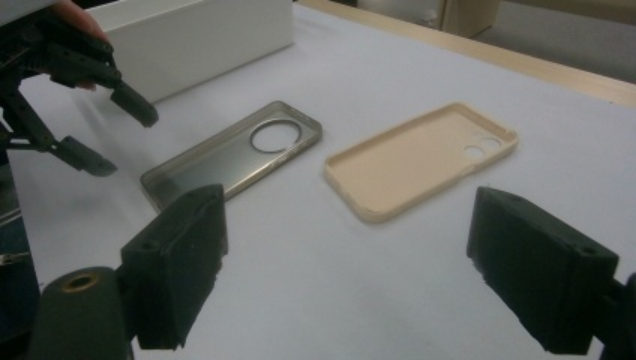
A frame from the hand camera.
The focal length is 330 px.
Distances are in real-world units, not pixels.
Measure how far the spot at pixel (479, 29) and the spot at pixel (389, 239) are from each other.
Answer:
I get 2.238 meters.
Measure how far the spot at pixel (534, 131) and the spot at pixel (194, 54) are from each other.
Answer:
I get 0.383 meters.
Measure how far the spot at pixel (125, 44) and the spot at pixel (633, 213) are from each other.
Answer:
I get 0.477 meters.
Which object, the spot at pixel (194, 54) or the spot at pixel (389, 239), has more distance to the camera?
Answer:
The spot at pixel (194, 54) is the more distant one.
